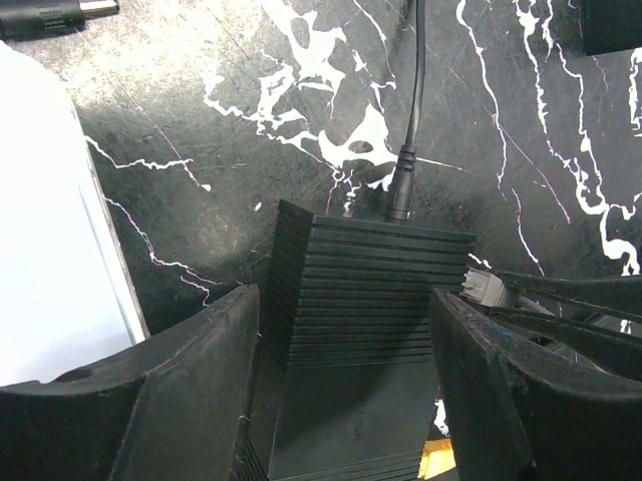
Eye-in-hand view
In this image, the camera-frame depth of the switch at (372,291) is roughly 14 centimetres.
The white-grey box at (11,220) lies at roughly 10 centimetres from the camera.
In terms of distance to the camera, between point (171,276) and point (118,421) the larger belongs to point (171,276).
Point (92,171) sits 11 centimetres from the camera.
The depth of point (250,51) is 14 centimetres.
